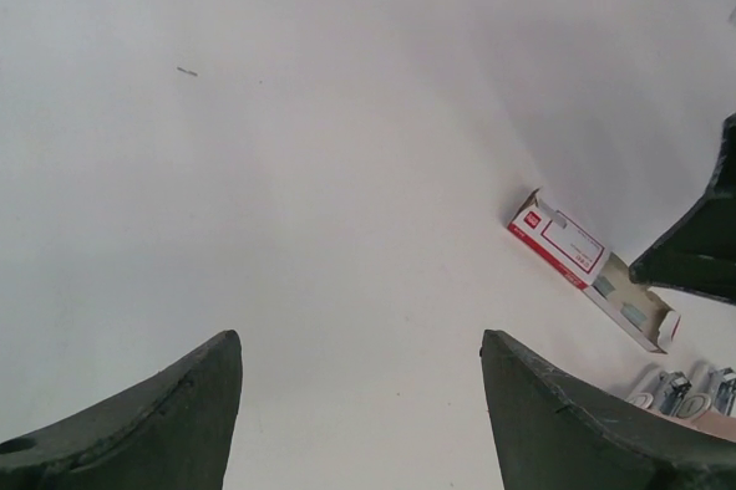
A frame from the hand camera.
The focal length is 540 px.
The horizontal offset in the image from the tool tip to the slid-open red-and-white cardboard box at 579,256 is 6 inches right.
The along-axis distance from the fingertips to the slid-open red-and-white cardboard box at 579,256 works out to 6 inches.
